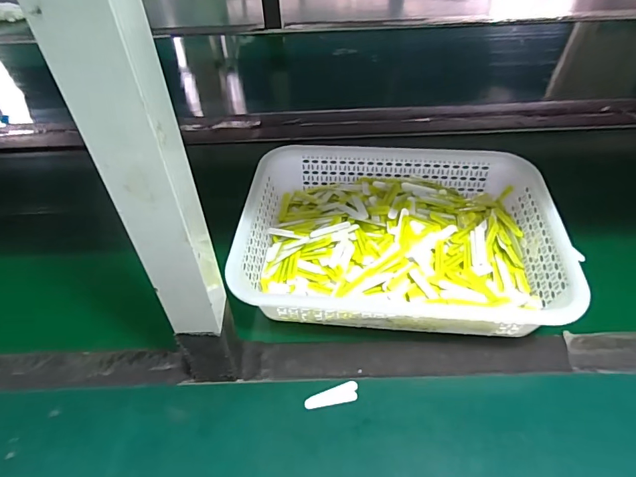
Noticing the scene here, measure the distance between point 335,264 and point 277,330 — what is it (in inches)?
4.04

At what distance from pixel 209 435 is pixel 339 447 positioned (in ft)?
0.404

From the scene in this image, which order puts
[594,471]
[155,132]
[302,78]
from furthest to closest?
1. [302,78]
2. [594,471]
3. [155,132]

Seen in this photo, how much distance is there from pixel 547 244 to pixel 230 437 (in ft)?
1.280

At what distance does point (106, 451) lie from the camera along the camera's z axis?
40.2cm

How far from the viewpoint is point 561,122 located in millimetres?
788

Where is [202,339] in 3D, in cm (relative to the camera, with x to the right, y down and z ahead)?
(-10.4, 9.1, 38.5)

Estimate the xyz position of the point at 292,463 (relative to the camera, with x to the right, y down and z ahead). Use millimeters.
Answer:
(-24, 207, 395)

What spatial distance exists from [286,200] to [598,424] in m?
0.433

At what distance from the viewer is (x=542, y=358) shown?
1.457ft

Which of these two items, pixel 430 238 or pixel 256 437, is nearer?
pixel 256 437

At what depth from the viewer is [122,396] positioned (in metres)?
0.437

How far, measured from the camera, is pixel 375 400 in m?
0.421

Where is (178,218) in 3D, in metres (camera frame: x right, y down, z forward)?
(-0.091, -0.013, 0.280)

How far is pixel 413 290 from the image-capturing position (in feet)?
1.511

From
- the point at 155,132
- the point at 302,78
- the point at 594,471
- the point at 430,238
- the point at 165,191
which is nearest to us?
the point at 155,132

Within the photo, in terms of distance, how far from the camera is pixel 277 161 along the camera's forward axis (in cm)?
59.4

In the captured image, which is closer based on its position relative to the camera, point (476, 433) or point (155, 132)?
point (155, 132)

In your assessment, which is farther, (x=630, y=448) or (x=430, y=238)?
(x=430, y=238)

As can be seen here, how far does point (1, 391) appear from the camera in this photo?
44.4cm

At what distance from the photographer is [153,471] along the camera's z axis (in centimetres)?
38.9

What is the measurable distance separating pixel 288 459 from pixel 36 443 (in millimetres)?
244

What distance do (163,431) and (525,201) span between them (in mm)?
489
